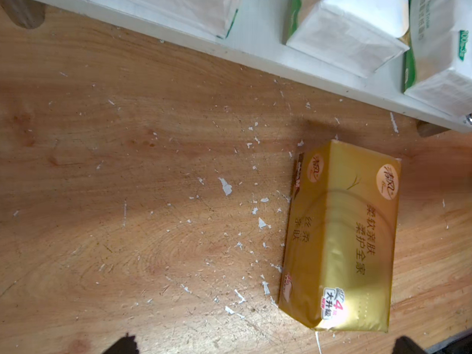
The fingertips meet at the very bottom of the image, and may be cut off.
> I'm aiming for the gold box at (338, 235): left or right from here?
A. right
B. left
A.
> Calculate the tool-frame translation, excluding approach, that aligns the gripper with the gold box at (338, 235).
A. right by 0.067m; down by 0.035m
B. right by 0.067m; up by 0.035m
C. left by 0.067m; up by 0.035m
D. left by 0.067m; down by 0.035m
A.
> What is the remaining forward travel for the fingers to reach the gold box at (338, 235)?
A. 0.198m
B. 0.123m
B.
